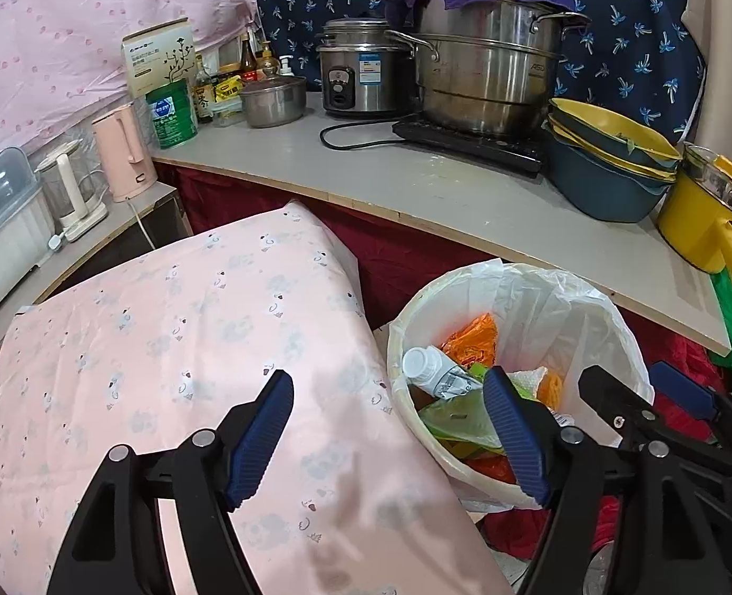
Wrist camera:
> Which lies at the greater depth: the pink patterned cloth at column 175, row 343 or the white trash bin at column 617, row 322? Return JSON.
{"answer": "pink patterned cloth"}
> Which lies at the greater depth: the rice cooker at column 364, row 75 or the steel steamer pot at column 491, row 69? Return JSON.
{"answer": "rice cooker"}
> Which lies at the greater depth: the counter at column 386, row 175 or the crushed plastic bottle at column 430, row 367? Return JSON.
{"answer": "counter"}
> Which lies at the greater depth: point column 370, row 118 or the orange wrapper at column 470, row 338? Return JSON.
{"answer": "point column 370, row 118"}
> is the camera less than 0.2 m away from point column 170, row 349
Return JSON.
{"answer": false}
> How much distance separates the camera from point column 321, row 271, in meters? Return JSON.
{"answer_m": 0.364}
